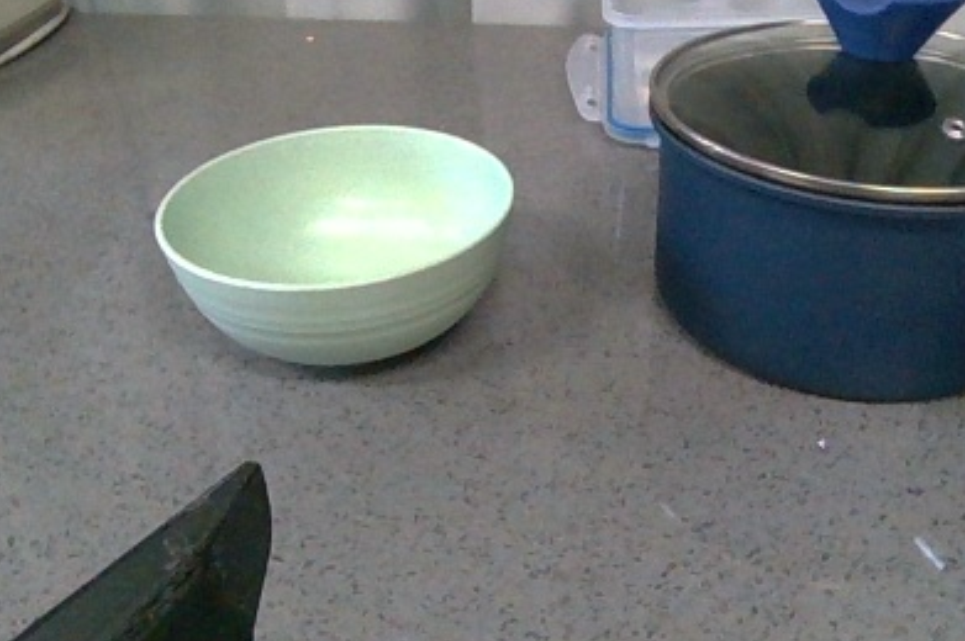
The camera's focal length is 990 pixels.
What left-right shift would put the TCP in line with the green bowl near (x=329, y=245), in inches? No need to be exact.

left 5in

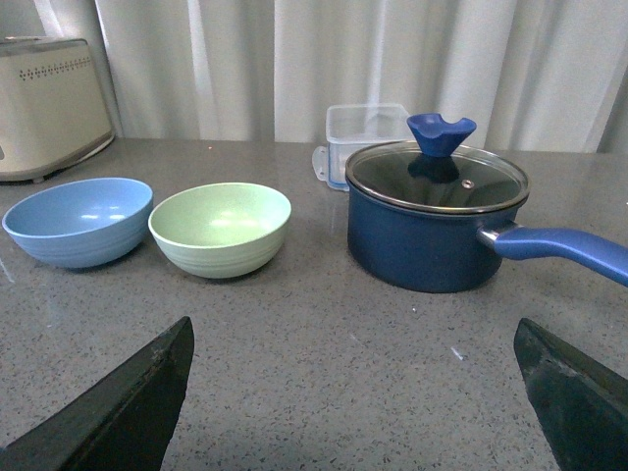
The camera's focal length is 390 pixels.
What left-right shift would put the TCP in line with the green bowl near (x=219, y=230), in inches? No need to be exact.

left 4in

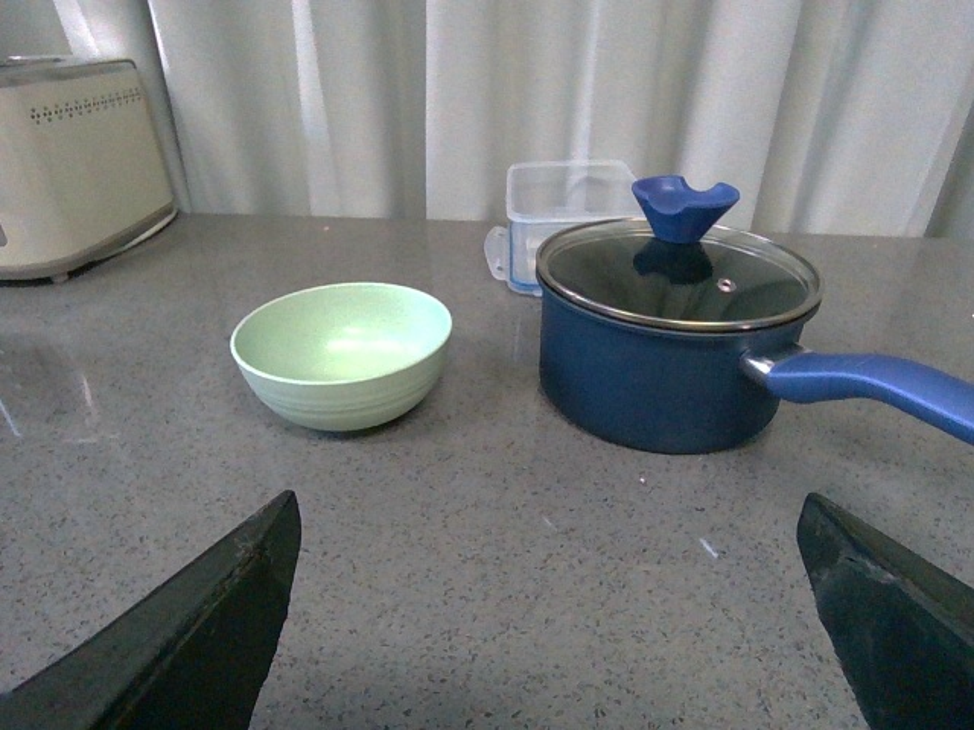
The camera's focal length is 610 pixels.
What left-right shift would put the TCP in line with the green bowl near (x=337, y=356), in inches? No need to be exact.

left 4in

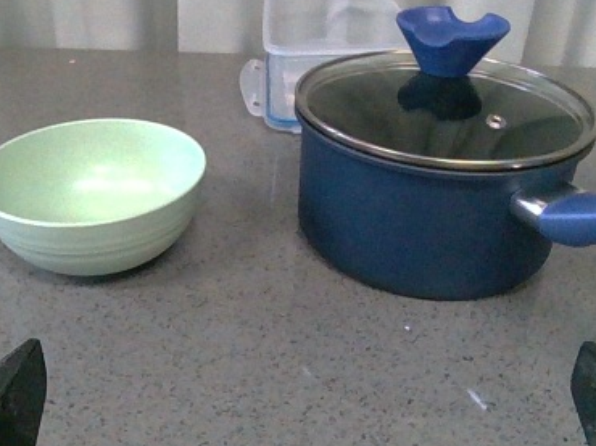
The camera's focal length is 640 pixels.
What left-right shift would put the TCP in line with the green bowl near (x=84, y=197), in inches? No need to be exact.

left 5in

